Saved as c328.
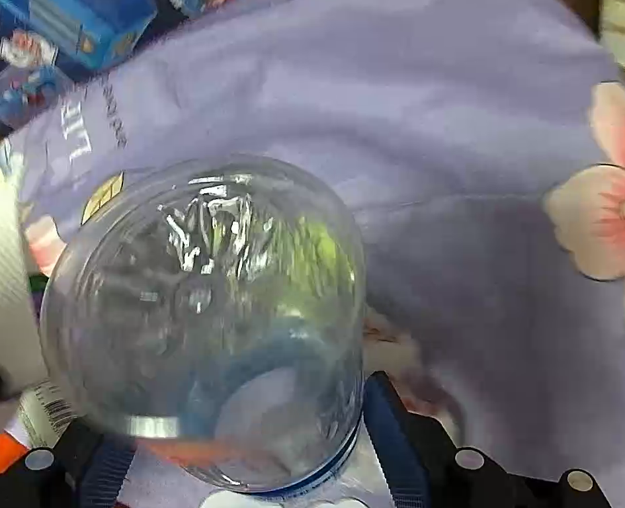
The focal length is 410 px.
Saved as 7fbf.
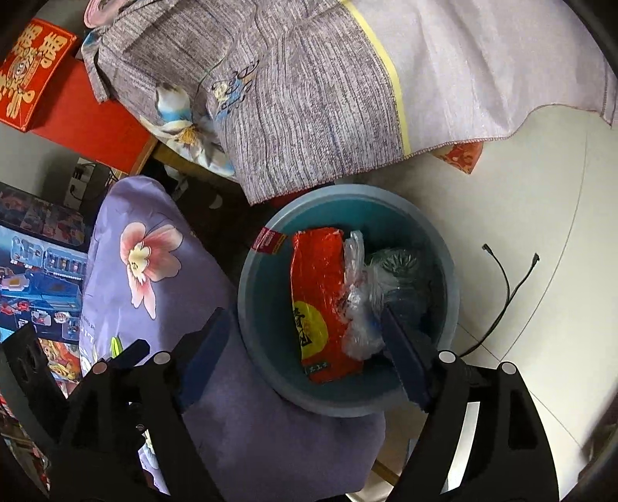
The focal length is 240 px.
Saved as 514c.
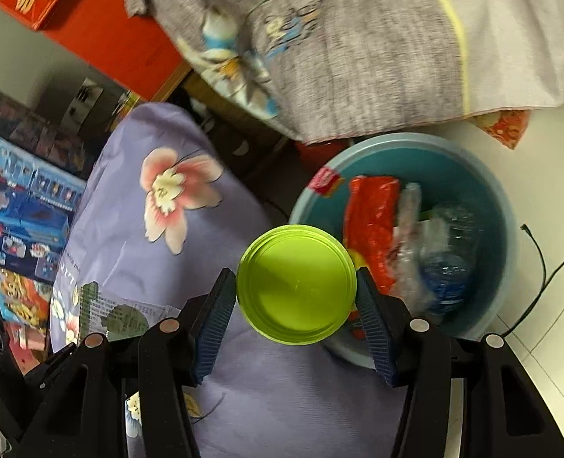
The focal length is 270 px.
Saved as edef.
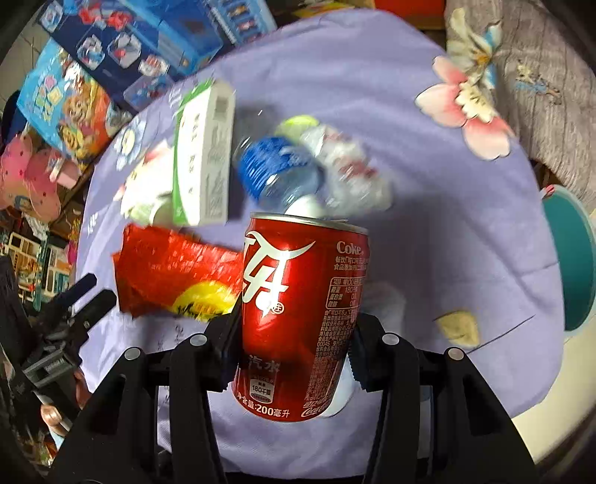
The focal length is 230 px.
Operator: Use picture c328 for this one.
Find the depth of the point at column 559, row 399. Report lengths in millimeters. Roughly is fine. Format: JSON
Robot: {"value_mm": 174}
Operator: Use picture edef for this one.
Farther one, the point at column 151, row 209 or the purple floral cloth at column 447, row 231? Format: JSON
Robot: {"value": "point at column 151, row 209"}
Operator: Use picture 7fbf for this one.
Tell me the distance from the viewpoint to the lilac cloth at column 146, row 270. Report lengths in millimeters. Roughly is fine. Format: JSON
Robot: {"value_mm": 264}
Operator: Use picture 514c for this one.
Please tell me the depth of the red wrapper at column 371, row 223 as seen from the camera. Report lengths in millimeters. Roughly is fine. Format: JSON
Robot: {"value_mm": 310}
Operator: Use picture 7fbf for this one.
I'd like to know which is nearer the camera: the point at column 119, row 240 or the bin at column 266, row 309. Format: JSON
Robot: {"value": "bin at column 266, row 309"}
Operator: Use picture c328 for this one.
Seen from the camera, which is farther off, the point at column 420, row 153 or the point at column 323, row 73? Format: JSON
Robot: {"value": "point at column 323, row 73"}
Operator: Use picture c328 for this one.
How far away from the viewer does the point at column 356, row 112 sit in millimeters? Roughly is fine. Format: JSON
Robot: {"value_mm": 283}
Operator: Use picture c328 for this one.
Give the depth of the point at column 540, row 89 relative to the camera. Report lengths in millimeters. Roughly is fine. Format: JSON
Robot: {"value_mm": 225}
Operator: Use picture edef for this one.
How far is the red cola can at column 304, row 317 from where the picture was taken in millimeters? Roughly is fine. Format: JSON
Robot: {"value_mm": 76}
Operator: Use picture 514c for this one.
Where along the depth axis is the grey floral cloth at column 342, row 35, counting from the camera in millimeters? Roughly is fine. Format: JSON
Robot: {"value_mm": 262}
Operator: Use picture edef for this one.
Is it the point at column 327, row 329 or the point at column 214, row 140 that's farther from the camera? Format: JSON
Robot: {"value": "point at column 214, row 140"}
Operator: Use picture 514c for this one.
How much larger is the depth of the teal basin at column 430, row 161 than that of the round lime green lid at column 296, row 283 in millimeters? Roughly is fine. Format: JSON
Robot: {"value_mm": 128}
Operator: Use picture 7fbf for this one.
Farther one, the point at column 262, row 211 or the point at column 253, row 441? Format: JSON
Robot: {"value": "point at column 262, row 211"}
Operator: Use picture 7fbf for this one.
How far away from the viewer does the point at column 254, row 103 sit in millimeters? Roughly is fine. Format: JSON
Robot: {"value_mm": 268}
